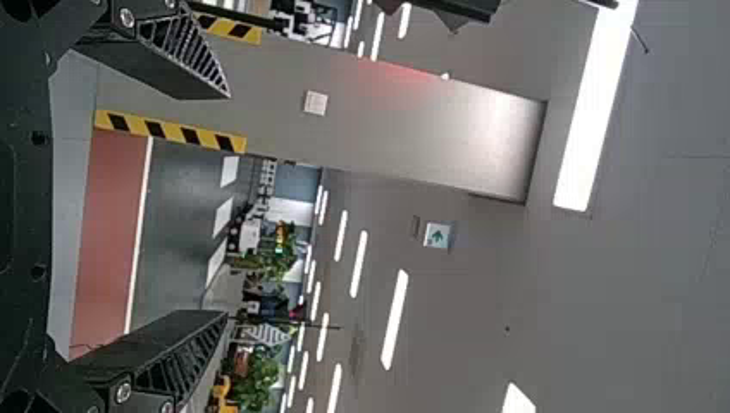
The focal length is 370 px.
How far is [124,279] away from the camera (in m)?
2.952

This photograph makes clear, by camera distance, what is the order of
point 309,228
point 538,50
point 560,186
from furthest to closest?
1. point 309,228
2. point 538,50
3. point 560,186

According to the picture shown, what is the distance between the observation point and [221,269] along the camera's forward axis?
318.84 inches

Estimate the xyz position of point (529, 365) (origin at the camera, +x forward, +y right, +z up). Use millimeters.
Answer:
(2293, 1015, -998)

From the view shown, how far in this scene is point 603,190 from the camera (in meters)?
1.959

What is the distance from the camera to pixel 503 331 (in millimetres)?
2590

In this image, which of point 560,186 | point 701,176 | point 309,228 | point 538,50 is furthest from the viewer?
point 309,228

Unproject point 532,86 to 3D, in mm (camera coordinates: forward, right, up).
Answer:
(2695, 1217, 862)

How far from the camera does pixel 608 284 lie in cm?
184.3

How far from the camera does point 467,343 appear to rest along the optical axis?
3.020 meters

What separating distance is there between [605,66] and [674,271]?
3.854 ft

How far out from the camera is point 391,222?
5521 mm

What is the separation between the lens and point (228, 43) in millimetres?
2083

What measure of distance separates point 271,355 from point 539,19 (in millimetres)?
9283

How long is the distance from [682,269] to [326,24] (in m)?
8.338

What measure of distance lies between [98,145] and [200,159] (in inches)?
97.13

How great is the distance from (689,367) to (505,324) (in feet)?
3.920

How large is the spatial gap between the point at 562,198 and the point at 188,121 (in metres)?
2.223

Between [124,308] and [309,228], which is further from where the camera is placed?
[309,228]

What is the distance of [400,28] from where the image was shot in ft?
20.989

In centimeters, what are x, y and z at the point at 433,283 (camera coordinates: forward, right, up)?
(381.3, 69.0, -80.0)

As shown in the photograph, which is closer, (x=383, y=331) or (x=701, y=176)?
(x=701, y=176)

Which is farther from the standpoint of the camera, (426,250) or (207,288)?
(207,288)
